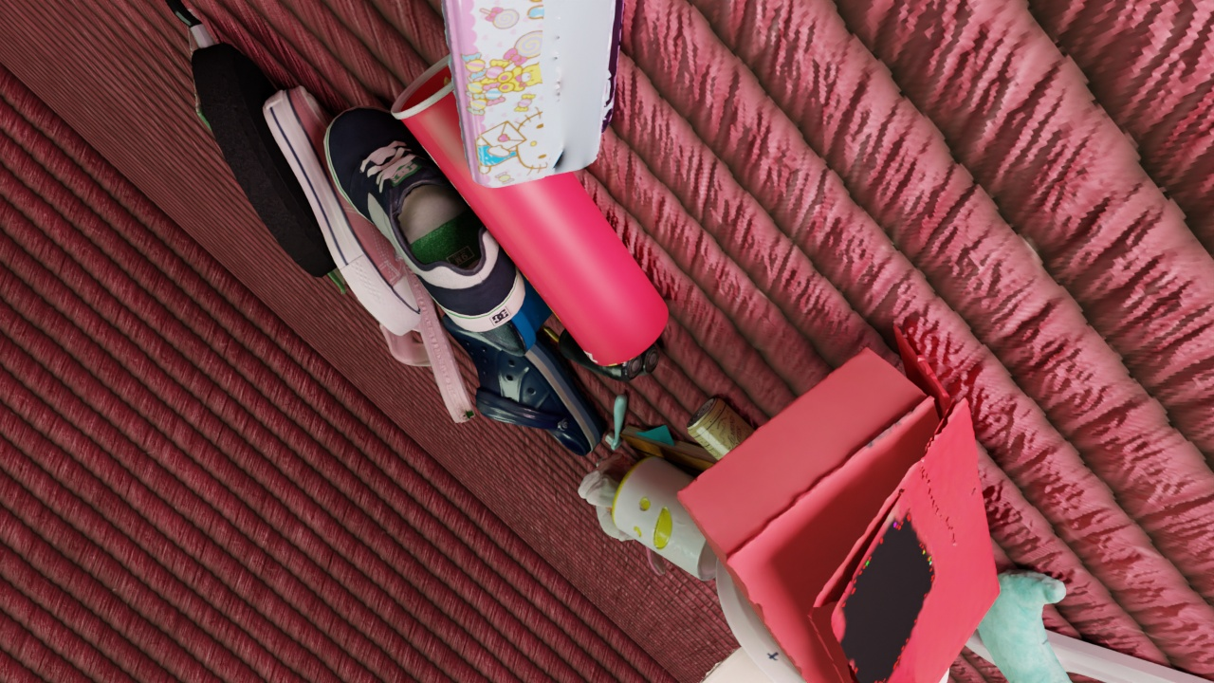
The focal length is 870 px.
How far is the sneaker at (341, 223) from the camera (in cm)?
79.4
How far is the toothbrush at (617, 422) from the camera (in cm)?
92.8
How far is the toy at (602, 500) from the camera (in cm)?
97.9
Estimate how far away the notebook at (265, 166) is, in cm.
88.1
